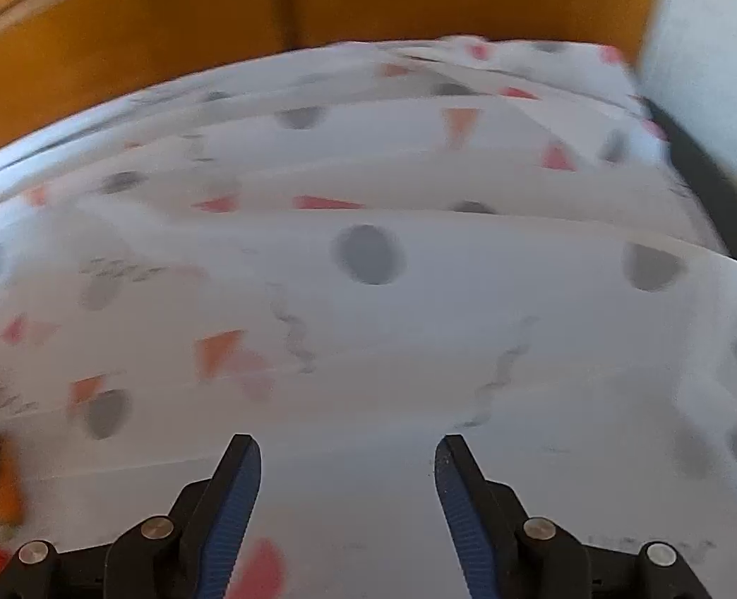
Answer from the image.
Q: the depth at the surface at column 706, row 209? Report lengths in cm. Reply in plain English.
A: From the viewpoint of this photo, the surface at column 706, row 209 is 26.0cm away.
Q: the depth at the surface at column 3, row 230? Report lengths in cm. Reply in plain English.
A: From the viewpoint of this photo, the surface at column 3, row 230 is 25.1cm away.
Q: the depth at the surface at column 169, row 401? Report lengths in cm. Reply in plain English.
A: From the viewpoint of this photo, the surface at column 169, row 401 is 19.4cm away.
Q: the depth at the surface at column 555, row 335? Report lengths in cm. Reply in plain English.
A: From the viewpoint of this photo, the surface at column 555, row 335 is 19.2cm away.
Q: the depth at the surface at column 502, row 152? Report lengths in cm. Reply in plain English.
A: From the viewpoint of this photo, the surface at column 502, row 152 is 26.7cm away.
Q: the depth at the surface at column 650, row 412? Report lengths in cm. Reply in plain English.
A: From the viewpoint of this photo, the surface at column 650, row 412 is 17.9cm away.
